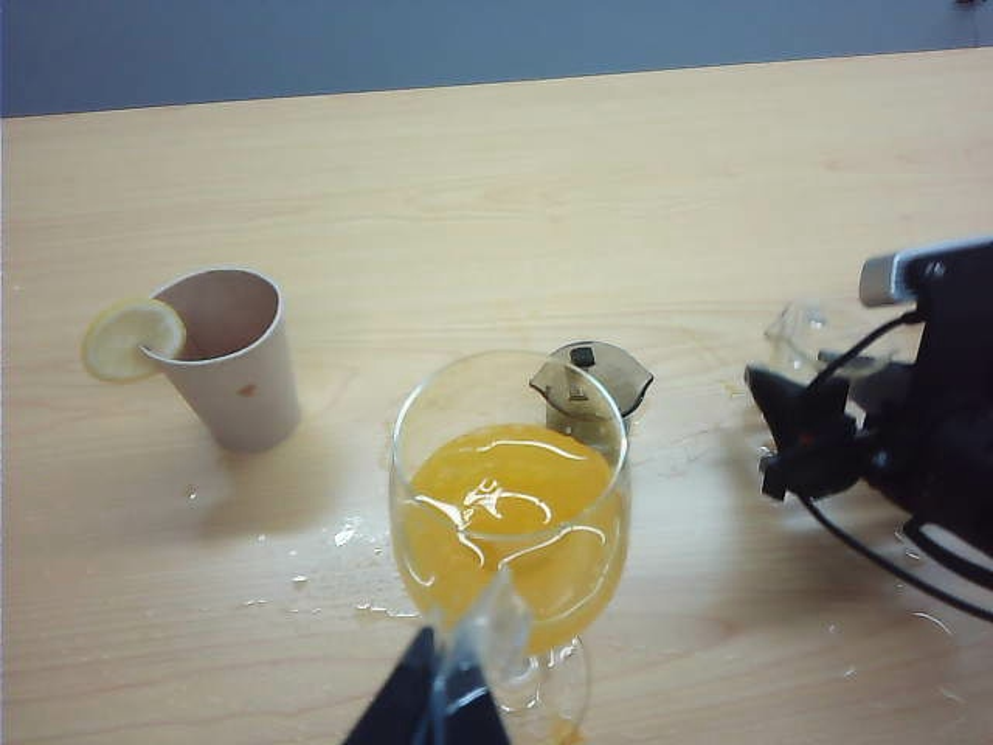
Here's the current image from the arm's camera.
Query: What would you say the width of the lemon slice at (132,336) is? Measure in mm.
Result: I'd estimate 50 millimeters.
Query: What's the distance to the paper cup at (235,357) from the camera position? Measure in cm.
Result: About 36.0 centimeters.
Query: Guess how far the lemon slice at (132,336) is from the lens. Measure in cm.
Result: Somewhere near 35.9 centimeters.
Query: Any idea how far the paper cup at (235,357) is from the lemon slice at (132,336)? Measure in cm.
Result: I get 5.2 centimeters.
